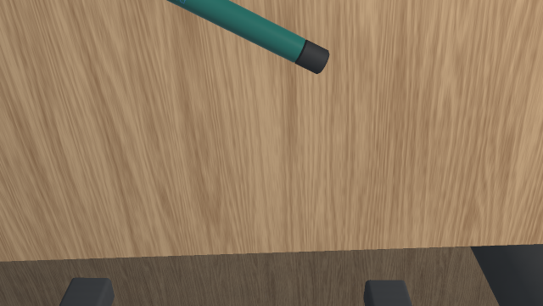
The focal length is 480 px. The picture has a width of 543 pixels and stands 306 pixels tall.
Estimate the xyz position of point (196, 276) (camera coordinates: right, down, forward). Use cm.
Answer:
(-18.6, 30.5, 119.2)

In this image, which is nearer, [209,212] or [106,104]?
[106,104]

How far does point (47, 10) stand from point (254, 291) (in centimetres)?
107.0

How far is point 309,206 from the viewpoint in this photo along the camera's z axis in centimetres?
27.8

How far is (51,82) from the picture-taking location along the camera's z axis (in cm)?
24.5

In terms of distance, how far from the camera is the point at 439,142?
0.26 meters

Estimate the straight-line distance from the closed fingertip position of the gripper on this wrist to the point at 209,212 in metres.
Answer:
0.15

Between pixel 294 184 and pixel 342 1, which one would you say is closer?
pixel 342 1

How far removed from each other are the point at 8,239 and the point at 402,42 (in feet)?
0.84

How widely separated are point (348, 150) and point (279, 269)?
0.95m

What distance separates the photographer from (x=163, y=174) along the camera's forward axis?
27.1 cm

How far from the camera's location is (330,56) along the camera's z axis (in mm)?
234

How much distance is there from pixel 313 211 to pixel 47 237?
0.538 ft

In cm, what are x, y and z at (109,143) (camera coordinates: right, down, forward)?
(-8.8, -0.5, 26.2)

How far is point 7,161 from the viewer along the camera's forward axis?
269 mm

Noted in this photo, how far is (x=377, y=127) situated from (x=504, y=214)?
9.6 centimetres

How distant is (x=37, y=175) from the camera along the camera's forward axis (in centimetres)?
27.4

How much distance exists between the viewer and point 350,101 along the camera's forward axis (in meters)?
0.25

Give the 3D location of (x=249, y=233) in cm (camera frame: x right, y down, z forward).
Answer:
(-1.3, 4.8, 29.0)

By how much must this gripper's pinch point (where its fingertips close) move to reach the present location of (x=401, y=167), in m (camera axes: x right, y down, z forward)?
(0.080, -0.030, 0.129)

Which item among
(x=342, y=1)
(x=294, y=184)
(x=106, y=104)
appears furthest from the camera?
(x=294, y=184)

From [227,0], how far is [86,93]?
0.297 feet

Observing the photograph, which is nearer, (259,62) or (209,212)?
(259,62)

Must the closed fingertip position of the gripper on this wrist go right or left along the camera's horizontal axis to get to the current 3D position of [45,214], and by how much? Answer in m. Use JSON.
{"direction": "left", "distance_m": 0.125}

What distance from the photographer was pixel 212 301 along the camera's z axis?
1.23 m

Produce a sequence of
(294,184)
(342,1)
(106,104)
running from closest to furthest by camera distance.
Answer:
(342,1), (106,104), (294,184)
